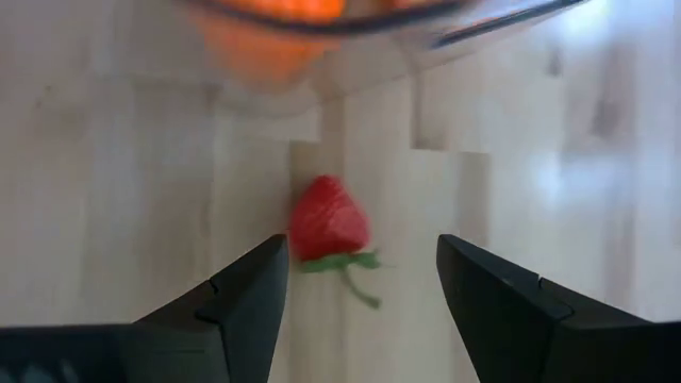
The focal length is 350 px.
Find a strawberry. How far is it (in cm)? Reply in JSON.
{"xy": [330, 235], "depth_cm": 12.3}
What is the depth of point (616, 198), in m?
0.196
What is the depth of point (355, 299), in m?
0.154
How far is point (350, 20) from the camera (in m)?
0.153
